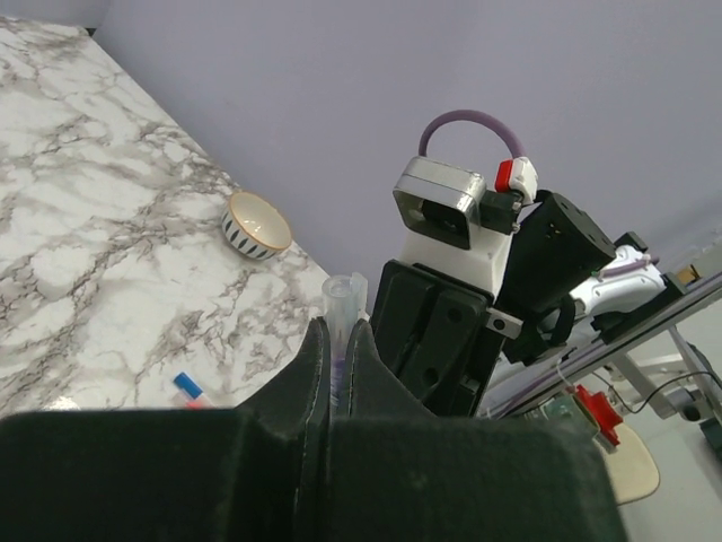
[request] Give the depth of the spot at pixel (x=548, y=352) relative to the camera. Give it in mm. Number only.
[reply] 350
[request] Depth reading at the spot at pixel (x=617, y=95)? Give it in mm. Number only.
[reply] 677
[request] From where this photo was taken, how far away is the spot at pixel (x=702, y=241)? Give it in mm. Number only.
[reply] 737
